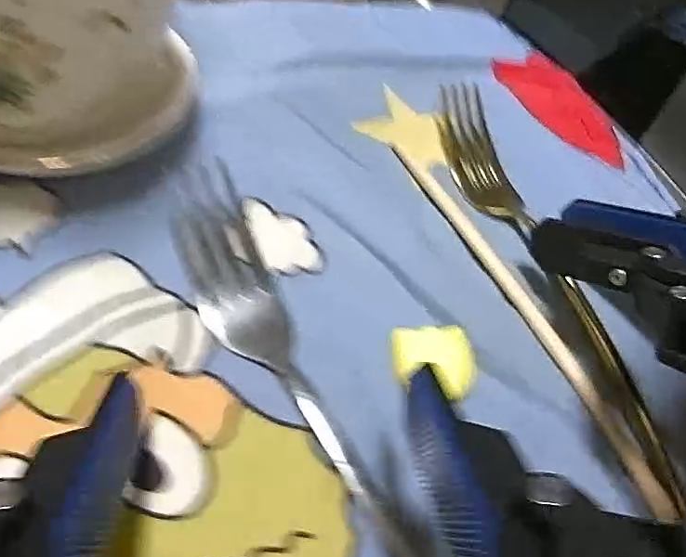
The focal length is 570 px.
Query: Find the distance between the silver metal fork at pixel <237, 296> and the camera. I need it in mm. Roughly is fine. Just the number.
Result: 168
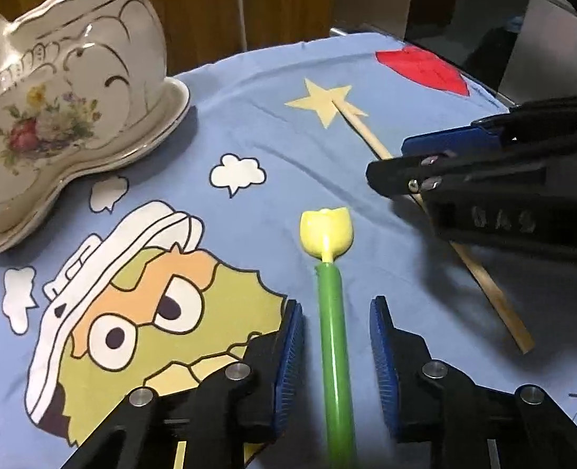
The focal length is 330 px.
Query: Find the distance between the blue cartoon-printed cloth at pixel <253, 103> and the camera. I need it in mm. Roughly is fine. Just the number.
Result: 212
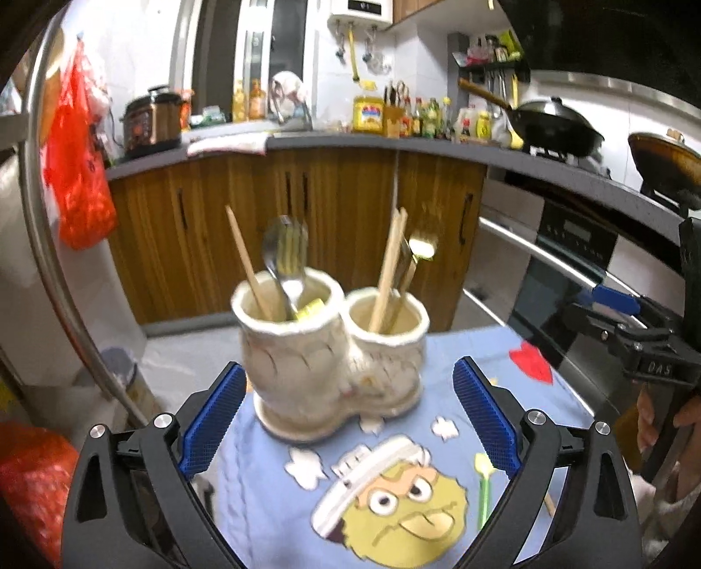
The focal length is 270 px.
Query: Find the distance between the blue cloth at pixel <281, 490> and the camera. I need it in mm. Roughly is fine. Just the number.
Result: 193
